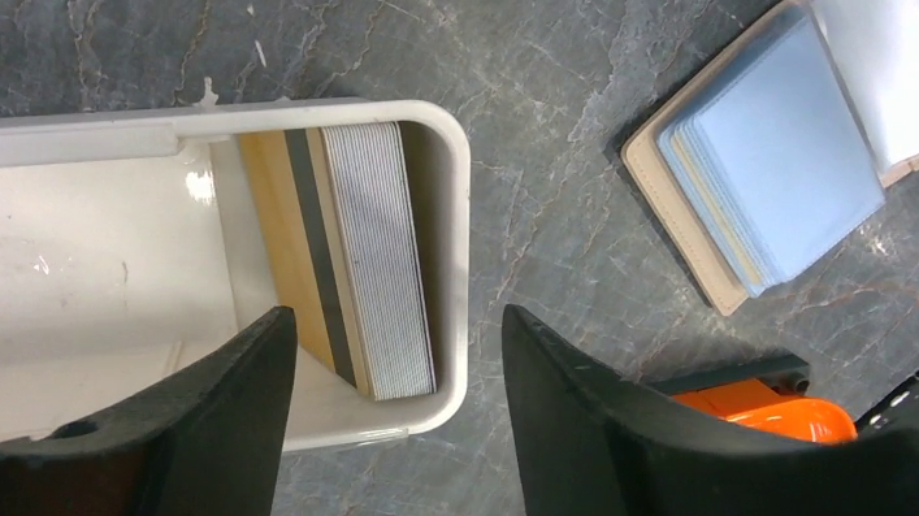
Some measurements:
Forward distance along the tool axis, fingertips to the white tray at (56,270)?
Still 3.3 centimeters.
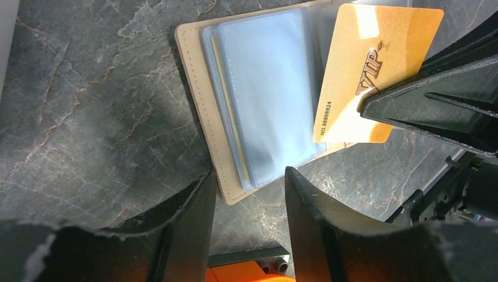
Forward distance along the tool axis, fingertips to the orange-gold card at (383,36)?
Still 4.9 centimeters.
